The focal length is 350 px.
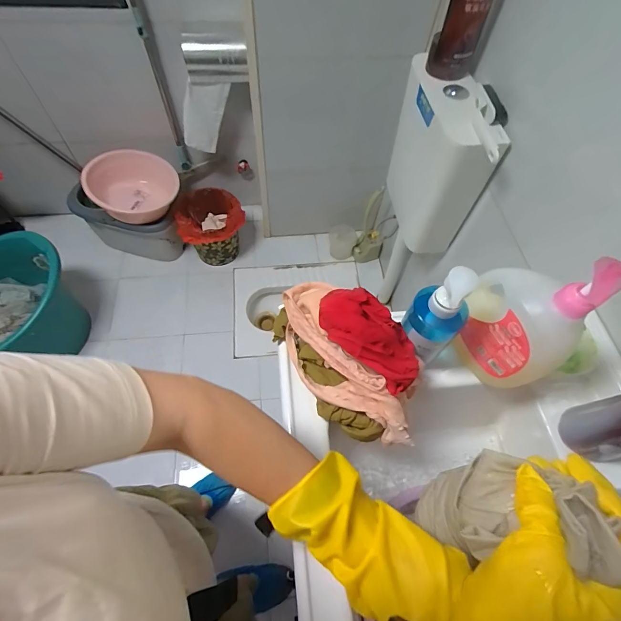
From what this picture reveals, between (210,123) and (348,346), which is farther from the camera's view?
(210,123)

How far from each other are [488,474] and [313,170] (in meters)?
1.664

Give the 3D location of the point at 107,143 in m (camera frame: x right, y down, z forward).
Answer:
(-0.904, -0.745, 1.569)

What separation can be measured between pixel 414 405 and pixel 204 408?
414 mm

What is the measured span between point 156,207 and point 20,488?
1446 millimetres

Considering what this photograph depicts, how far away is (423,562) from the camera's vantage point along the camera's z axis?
0.310 metres

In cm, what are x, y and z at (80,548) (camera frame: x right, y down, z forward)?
(-13.8, 14.3, 21.1)

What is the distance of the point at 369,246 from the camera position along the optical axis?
165.6 centimetres

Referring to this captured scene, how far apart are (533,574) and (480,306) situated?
0.330m

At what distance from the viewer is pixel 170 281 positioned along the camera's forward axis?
170.9 centimetres

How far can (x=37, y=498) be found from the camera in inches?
8.19

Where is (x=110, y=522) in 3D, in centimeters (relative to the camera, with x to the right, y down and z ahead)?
(-13.6, 14.4, 23.9)

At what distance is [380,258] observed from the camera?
1.659m

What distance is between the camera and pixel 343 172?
171.0 centimetres

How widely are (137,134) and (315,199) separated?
33.32 inches

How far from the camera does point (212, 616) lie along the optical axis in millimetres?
379

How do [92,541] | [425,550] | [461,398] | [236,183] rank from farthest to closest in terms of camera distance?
[236,183] > [461,398] > [425,550] > [92,541]

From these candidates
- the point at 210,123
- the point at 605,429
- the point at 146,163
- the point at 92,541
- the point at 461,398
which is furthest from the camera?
the point at 146,163

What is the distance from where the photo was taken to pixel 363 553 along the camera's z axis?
30.6 cm

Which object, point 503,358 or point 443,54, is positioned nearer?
point 503,358

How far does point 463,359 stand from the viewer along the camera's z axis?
524 millimetres

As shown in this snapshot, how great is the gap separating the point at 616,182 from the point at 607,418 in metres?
0.568

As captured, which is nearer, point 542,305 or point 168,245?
point 542,305
